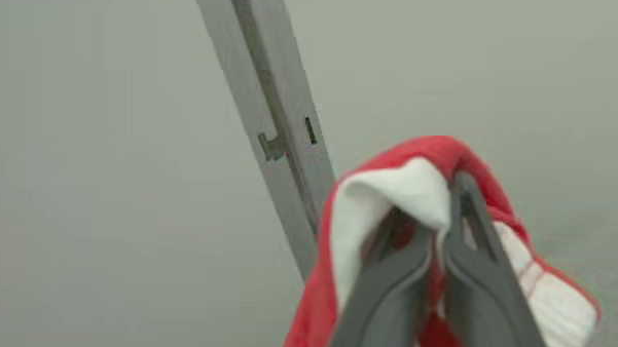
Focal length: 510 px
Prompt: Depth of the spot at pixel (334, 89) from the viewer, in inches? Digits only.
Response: 23.6

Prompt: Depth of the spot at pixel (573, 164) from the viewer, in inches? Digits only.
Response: 30.9

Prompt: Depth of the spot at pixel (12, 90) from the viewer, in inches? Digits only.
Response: 19.5

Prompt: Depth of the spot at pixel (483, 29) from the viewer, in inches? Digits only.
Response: 25.1

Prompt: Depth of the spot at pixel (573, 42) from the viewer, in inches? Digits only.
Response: 27.6

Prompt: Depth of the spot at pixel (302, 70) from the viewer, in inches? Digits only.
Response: 22.9

